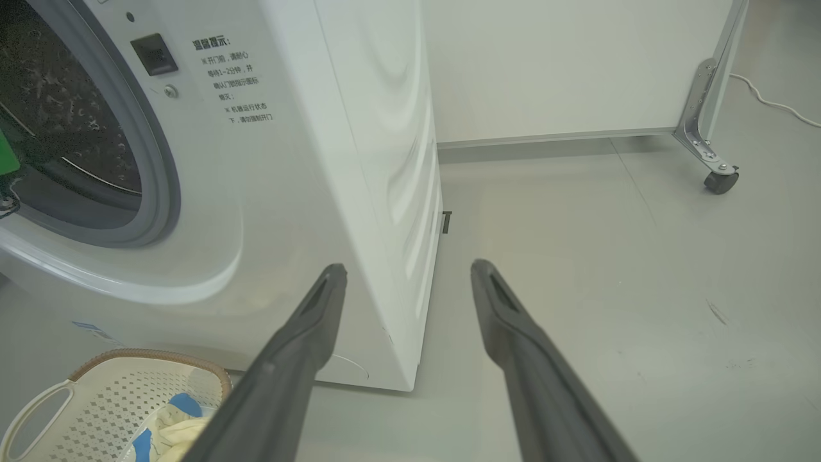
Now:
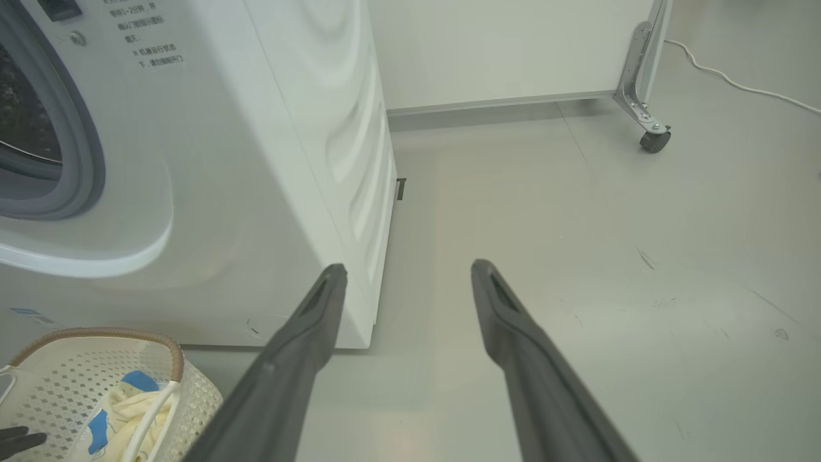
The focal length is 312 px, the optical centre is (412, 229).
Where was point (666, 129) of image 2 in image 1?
[733, 170]
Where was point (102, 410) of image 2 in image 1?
[147, 430]
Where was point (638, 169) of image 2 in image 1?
[702, 212]
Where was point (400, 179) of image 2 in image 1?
[446, 213]
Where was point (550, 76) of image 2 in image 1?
[604, 112]
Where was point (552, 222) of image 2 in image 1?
[609, 266]
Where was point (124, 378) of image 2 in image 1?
[171, 400]
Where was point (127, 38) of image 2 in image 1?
[221, 96]
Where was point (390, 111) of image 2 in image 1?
[439, 145]
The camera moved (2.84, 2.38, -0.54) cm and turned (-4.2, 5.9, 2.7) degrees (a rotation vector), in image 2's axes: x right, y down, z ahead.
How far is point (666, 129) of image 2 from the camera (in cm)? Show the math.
Same point in image 1: (733, 170)
Lens distortion: too large to triangulate
Depth by eye ≈ 68.9 cm
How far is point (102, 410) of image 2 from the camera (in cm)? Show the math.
Same point in image 1: (147, 430)
Lens distortion: too large to triangulate
Depth by eye ≈ 45.3 cm
